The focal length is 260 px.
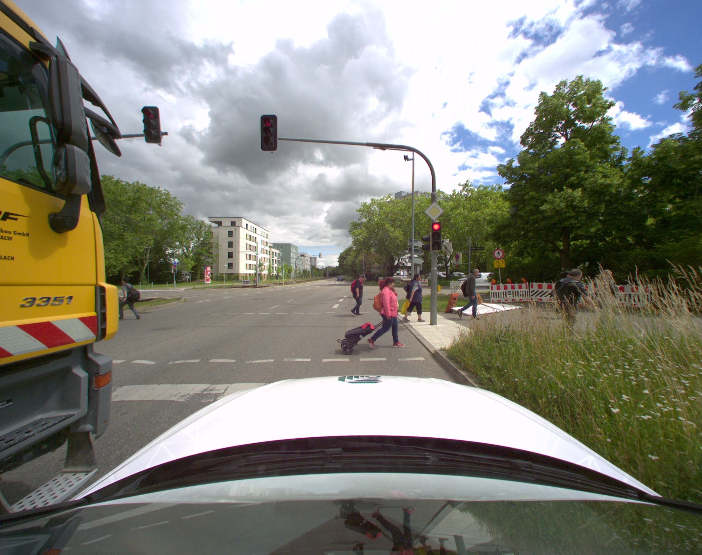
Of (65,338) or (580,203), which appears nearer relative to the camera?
(65,338)

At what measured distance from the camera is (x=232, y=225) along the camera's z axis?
240ft

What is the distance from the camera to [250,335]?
6.94m

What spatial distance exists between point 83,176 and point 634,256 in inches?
767

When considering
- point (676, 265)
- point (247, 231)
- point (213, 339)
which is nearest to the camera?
point (213, 339)

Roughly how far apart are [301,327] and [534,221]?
13838 mm

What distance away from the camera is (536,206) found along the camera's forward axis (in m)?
14.1

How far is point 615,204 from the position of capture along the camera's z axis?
12317 mm

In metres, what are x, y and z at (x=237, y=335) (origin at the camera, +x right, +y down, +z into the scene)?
(-3.23, 1.60, 7.14)

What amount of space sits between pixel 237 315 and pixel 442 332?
7852 mm

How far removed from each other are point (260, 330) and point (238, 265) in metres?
70.4

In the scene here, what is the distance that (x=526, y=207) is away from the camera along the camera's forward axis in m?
14.5

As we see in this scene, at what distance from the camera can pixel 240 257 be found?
72378mm

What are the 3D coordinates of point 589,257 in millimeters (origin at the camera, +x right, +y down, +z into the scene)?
(14233, -1132, 15992)

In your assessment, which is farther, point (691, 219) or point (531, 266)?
point (531, 266)

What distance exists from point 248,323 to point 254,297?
11.2 metres

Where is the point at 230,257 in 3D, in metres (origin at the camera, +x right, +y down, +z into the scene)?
(-34.10, -4.86, 71.65)

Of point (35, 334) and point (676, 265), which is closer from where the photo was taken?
point (35, 334)

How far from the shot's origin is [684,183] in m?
12.5

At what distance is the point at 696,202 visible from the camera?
33.0 ft

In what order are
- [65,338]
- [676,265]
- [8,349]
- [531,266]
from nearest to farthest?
[8,349] → [65,338] → [676,265] → [531,266]

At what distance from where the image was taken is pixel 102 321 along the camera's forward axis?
5.74ft

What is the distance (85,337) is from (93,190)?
2.81 feet
